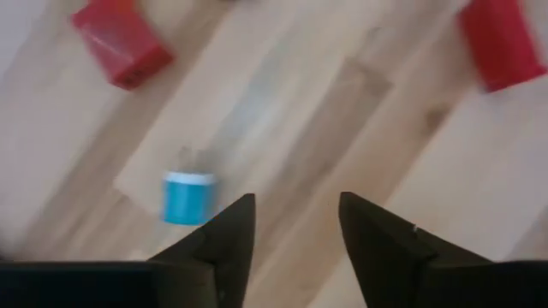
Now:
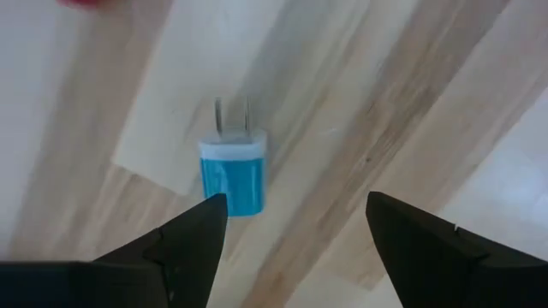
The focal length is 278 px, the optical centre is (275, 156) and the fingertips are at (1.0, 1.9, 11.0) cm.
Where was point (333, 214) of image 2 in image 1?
[273, 233]
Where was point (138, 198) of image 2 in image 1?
[119, 213]
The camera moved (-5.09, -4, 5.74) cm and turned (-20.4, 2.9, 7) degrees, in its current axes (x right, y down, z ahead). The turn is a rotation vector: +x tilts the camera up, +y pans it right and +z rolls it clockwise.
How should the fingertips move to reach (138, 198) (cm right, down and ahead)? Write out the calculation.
Match in image 1: (119, 213)
Lens distortion: small
With the camera's turn undone = (119, 213) rotated by (20.4, -2.9, -7) degrees = (106, 133)
Shift in y = 133 - 198 = -65 px
Pixels from centre = 133 - 156 = -23 px
Depth = (focal length * move down - pixels from centre * move ahead) / shift = (278 * (-4) - (-23) * 5.74) / (-65) = (-1112 - (-132.02)) / (-65) = -979.98 / (-65) = 15.1 cm
Right of the camera = (x - centre x) * depth / focal length = (138 - 275) * 15.1 / 278 = -7.4 cm
Down from the camera = (y - centre y) * depth / focal length = (198 - 156) * 15.1 / 278 = 2.3 cm
Offset = (right, down, depth) - fingertips = (-7.4, 2.3, 15.1) - (1.0, 1.9, 11.0) = (-8.4, 0.4, 4.1) cm
Between the fingers? no
